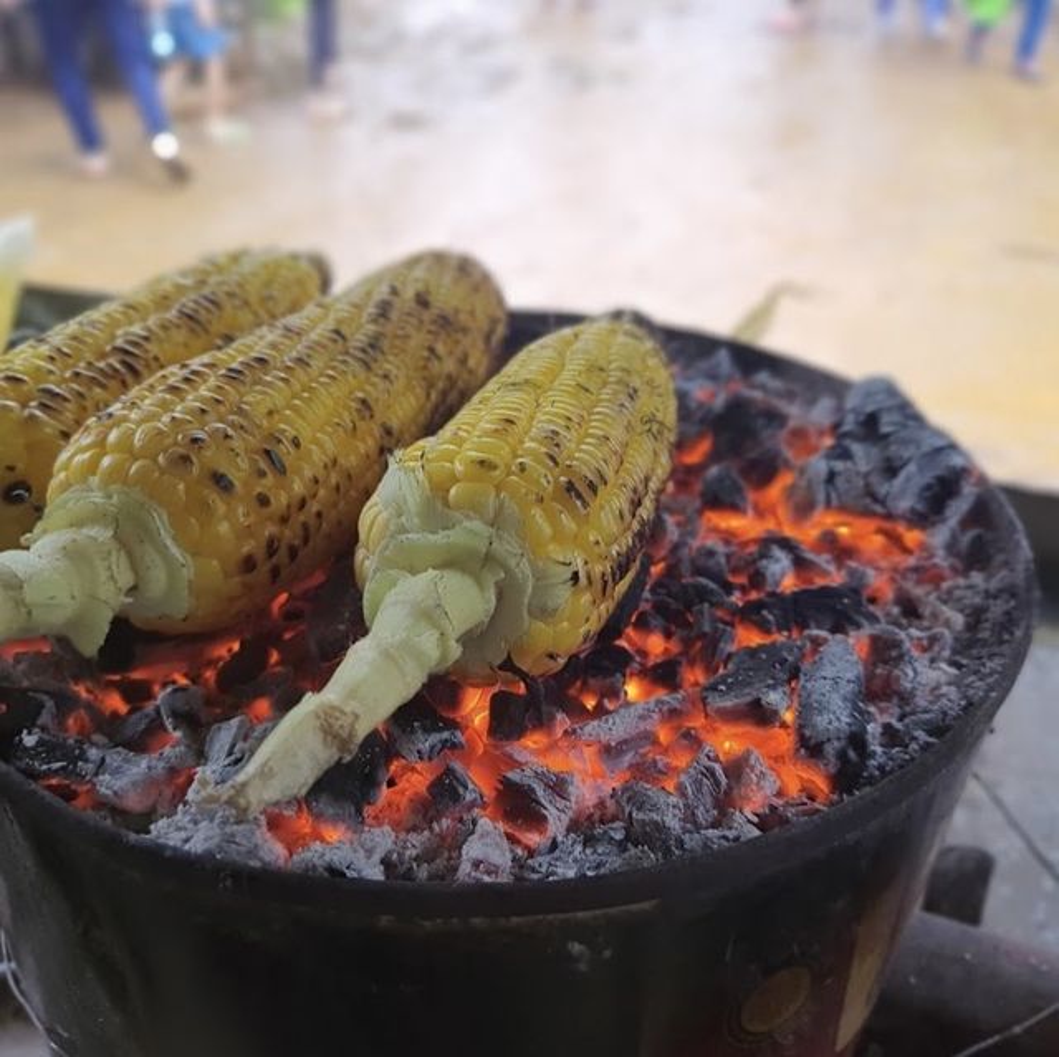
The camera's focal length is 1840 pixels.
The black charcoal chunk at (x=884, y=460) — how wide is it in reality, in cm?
Approximately 5.6 centimeters.
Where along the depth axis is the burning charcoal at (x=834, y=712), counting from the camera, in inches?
24.7 inches, roughly.
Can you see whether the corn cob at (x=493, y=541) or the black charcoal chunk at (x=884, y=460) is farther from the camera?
The black charcoal chunk.
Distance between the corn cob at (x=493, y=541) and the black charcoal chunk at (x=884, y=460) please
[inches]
I'd say 9.8 inches.
